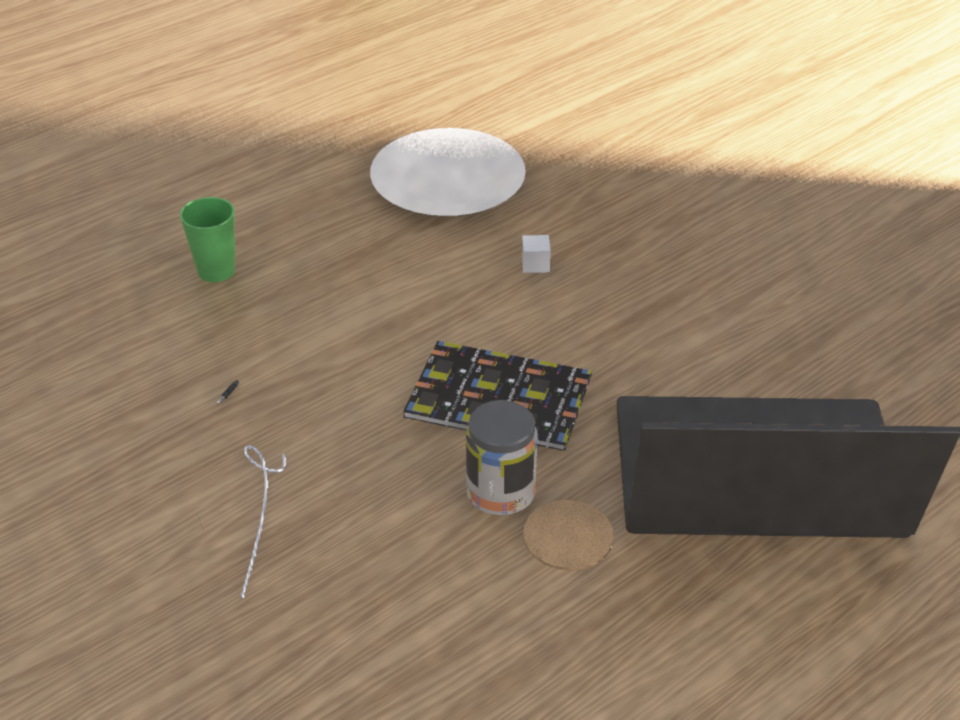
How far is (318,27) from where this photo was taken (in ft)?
7.964

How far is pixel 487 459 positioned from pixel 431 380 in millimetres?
239

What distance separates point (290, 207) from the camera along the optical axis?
6.671 ft

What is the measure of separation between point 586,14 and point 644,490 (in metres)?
1.212

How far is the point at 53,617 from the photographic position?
1.484m

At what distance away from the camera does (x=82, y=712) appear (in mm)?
1397

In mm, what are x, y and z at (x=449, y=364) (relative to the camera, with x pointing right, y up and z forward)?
(-38, -6, 1766)

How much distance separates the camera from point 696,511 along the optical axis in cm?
153.0

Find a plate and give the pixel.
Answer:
(447, 171)

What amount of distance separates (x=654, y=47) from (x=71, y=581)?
1356 mm

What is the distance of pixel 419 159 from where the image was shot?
2.118 metres

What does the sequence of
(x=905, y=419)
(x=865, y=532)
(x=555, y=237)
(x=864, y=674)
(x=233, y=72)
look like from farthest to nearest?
(x=233, y=72), (x=555, y=237), (x=905, y=419), (x=865, y=532), (x=864, y=674)

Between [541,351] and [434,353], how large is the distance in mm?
136

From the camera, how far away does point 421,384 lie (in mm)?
1739

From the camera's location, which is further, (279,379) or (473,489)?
(279,379)

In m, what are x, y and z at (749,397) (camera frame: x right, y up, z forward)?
(0.329, -0.046, 1.736)

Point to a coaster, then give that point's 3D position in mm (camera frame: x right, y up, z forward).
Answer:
(568, 535), at (97, -193, 1564)

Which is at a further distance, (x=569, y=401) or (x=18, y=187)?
(x=18, y=187)

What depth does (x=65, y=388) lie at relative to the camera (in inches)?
68.80
